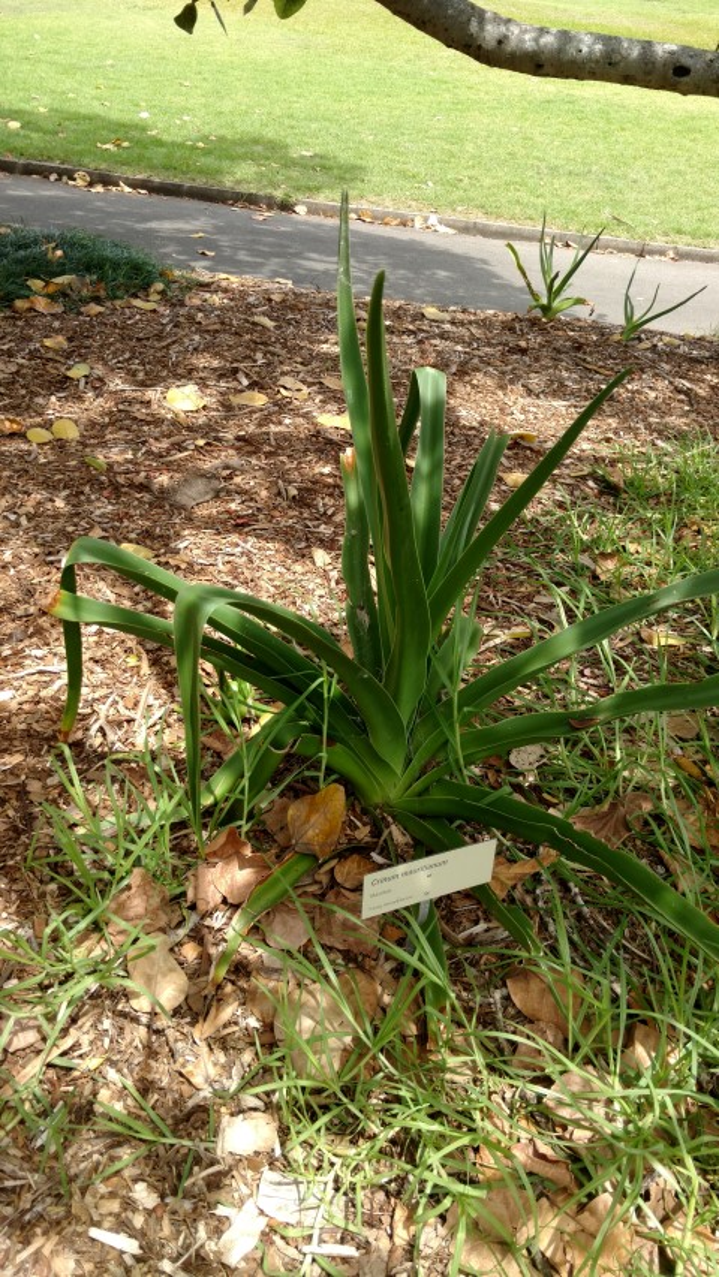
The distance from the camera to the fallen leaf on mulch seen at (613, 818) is four feet.
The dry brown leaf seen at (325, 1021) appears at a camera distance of four feet.
